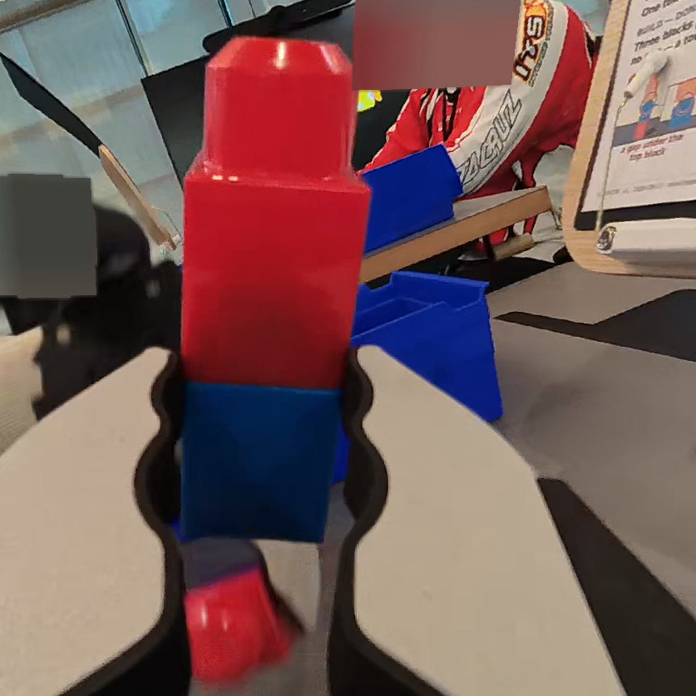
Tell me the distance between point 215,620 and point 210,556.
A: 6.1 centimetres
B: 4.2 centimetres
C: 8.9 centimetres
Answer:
A
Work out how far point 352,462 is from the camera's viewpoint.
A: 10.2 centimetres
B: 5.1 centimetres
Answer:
A
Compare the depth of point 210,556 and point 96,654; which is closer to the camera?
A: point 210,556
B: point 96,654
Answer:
B
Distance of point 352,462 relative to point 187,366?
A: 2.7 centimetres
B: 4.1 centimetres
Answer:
B
